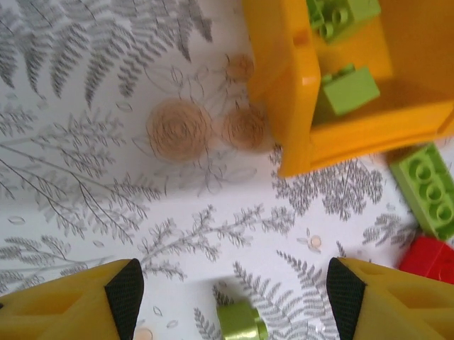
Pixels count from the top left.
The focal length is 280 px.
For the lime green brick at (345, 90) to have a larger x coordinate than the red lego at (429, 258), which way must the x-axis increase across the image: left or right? Left
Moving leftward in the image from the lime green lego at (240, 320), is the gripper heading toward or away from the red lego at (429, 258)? Away from
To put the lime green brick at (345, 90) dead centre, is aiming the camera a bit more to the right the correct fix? Yes
